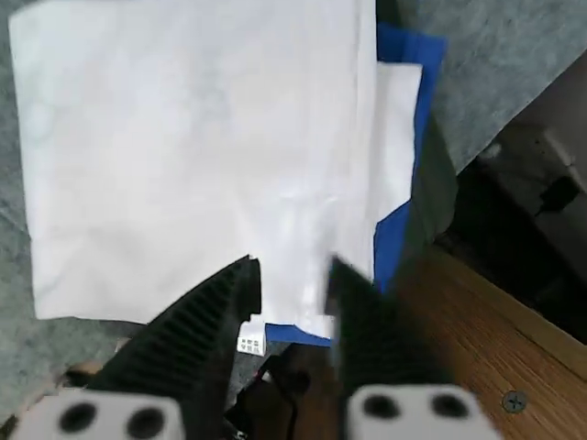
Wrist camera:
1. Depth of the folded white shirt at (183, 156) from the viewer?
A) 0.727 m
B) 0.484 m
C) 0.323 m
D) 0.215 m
D
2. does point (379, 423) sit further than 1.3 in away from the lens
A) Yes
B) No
A
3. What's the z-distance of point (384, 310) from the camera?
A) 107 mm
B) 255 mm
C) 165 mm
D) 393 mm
A
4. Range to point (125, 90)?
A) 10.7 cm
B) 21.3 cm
B
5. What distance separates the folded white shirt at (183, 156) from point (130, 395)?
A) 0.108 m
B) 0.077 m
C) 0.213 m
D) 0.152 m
D
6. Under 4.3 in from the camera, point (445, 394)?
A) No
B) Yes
B
